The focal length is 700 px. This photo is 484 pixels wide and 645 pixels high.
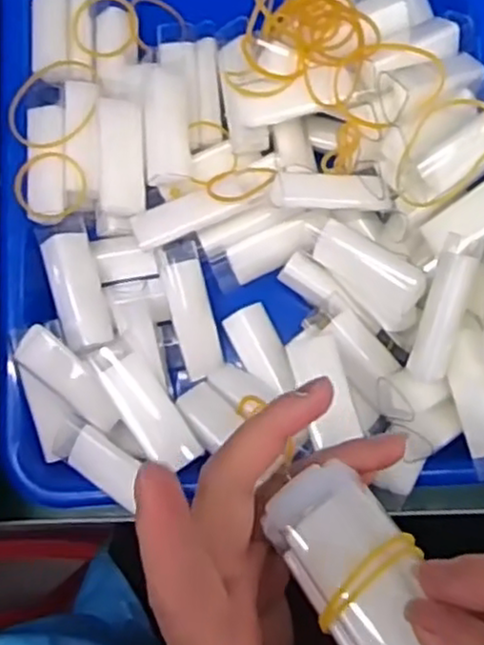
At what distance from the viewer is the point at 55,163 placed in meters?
0.342

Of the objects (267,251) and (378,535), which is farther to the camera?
(267,251)

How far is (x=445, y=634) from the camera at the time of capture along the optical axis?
18.2 cm

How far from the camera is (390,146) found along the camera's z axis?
0.309 metres

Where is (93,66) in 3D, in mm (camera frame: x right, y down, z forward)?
(-77, -134, 367)

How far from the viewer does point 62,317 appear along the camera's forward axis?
332 millimetres

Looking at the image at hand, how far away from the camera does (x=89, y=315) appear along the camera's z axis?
1.097 ft

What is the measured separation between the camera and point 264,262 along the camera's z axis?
35.2 centimetres

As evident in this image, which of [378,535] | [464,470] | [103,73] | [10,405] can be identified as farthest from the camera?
[103,73]

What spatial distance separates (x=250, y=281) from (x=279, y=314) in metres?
0.023

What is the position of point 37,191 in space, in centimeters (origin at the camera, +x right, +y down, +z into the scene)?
(-9.8, -6.3, 34.2)

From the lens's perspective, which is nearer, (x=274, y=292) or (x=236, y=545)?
(x=236, y=545)

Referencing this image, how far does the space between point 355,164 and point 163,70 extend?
0.344 ft

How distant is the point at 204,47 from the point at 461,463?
240mm

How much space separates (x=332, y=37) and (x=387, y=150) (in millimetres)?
65

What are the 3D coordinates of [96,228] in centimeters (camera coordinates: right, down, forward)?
(-7.4, -4.8, 35.9)

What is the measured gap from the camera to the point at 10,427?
32.8cm

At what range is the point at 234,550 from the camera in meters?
0.215

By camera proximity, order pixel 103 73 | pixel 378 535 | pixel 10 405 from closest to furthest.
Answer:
pixel 378 535 < pixel 10 405 < pixel 103 73

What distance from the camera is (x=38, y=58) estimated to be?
0.361 m

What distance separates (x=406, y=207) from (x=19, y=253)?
0.603 ft

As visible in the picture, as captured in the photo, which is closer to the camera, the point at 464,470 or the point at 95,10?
the point at 464,470

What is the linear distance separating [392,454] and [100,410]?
13.8 cm
